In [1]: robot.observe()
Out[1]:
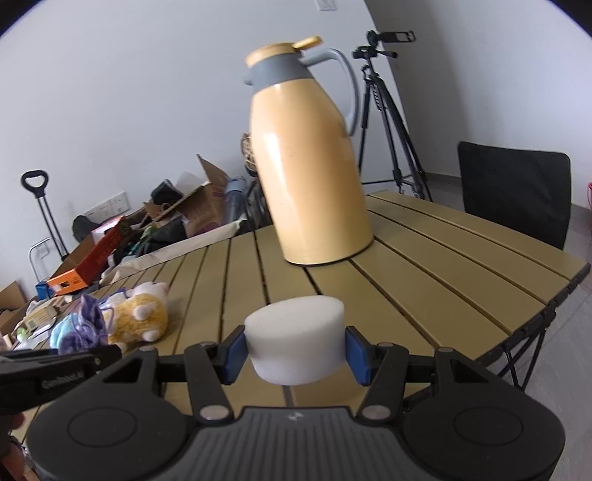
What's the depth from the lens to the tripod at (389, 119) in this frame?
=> 934 mm.
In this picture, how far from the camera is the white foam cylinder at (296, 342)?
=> 114 mm.
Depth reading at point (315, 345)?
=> 115 mm.
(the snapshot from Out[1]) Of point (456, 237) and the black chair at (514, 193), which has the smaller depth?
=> Point (456, 237).
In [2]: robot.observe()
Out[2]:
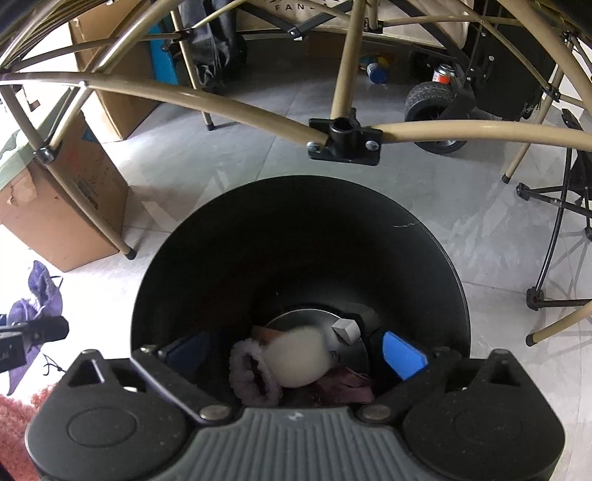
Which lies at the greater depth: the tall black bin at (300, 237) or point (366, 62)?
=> Point (366, 62).
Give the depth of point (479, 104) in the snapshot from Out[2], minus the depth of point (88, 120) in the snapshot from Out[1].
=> -290 mm.
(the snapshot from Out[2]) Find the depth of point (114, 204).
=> 524 mm.
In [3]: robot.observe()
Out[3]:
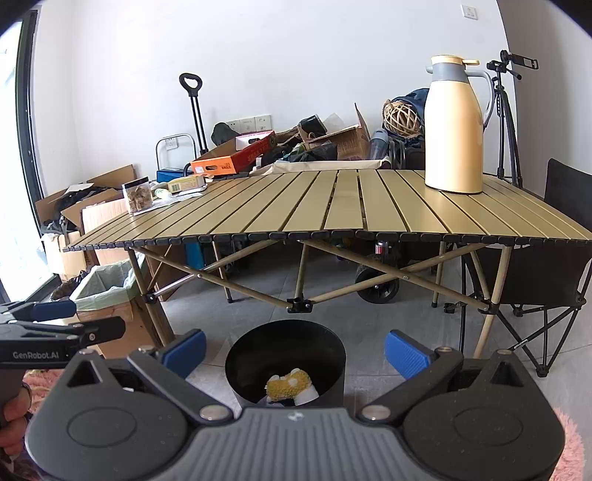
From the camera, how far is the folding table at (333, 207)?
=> 471 mm.
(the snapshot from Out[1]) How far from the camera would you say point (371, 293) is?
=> 277 mm.
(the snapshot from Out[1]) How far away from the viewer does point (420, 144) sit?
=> 2401 mm.
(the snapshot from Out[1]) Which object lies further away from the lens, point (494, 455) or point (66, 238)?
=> Point (66, 238).
